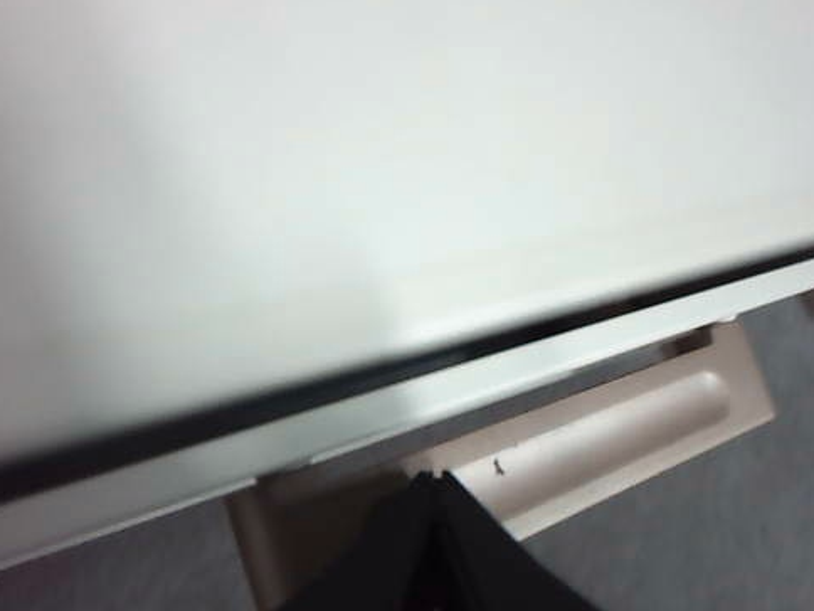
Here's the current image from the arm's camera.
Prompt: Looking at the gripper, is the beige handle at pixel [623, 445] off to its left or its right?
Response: right

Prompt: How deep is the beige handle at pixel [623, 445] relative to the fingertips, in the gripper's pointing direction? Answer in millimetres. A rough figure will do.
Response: 33 mm

